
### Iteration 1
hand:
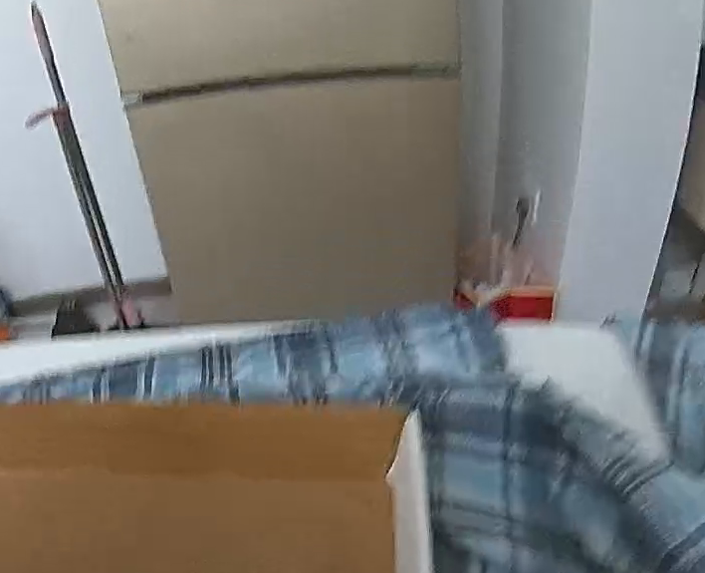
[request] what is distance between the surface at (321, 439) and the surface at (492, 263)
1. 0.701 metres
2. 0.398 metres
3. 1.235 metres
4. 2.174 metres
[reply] 3
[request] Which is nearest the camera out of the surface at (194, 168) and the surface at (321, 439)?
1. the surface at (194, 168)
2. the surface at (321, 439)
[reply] 2
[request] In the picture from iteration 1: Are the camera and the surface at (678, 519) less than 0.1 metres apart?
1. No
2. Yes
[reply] 1
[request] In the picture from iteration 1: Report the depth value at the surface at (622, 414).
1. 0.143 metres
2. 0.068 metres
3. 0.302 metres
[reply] 3

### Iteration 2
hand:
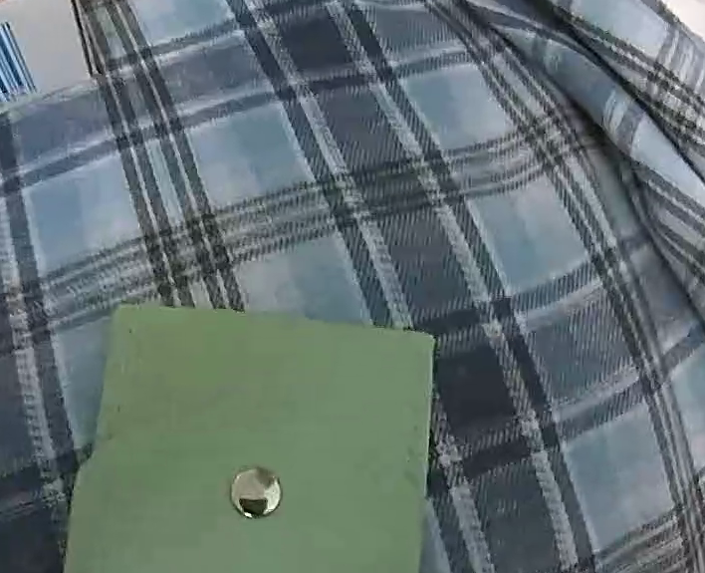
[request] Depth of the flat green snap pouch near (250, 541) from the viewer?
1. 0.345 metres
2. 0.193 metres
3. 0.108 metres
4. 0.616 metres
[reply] 3
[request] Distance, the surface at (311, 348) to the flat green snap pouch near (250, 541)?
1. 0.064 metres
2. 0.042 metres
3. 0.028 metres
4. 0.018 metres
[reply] 2
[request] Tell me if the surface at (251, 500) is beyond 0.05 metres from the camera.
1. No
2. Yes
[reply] 2

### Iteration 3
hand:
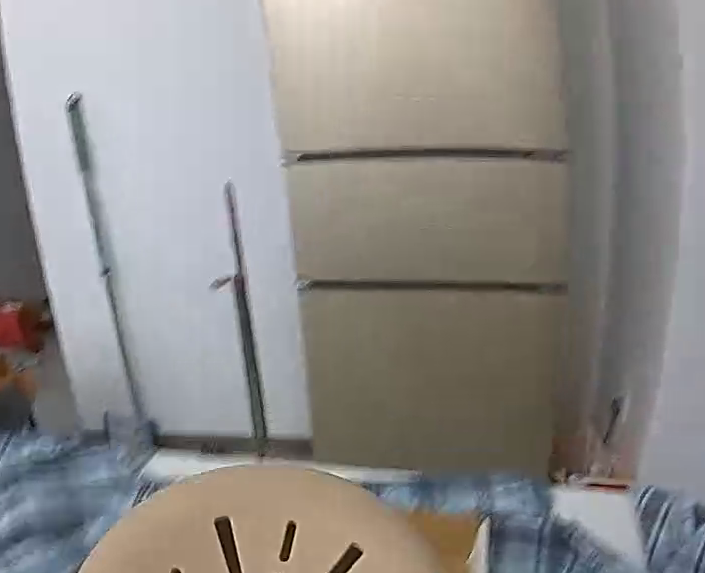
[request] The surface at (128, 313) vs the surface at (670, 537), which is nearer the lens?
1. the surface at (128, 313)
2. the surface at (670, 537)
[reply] 2
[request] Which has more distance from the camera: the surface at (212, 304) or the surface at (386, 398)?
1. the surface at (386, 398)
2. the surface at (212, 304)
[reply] 2
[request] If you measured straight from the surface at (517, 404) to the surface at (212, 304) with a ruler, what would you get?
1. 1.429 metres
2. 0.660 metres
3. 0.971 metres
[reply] 3
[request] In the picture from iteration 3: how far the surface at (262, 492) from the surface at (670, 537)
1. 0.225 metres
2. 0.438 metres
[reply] 2
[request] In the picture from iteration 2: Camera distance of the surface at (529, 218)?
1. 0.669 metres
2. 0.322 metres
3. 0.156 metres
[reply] 3
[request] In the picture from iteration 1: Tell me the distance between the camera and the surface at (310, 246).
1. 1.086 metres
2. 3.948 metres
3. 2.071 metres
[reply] 1
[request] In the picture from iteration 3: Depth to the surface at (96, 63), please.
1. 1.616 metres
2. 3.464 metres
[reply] 1
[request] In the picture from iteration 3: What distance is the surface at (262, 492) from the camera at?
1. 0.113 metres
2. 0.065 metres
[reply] 1
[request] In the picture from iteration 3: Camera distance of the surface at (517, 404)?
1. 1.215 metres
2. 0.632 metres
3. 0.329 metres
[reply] 1
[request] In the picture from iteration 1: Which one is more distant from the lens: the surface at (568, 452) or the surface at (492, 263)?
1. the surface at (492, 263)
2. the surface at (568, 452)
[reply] 1
